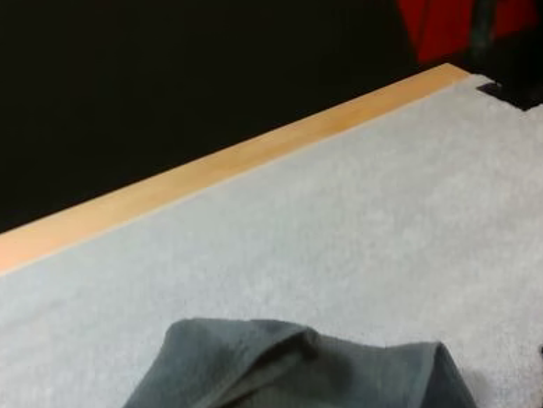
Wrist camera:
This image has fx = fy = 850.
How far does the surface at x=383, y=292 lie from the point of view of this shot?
612 mm
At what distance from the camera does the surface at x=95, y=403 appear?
546 mm
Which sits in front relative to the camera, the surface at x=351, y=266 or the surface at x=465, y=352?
The surface at x=465, y=352
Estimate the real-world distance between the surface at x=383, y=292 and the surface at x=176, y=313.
150 mm
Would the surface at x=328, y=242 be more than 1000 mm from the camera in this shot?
Nope
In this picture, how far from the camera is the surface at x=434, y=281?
620 mm
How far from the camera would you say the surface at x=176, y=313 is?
611 mm
